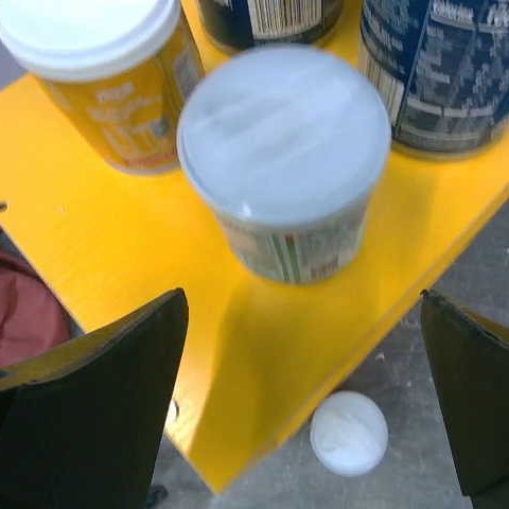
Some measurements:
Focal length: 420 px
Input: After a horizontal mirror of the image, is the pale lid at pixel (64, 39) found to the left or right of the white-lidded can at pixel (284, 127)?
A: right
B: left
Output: A
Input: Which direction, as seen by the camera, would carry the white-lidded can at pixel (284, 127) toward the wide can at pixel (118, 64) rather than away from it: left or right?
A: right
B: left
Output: B
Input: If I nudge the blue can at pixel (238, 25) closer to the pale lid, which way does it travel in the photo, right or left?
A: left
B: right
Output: A
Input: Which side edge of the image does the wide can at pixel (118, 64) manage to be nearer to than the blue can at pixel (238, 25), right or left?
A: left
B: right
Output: A
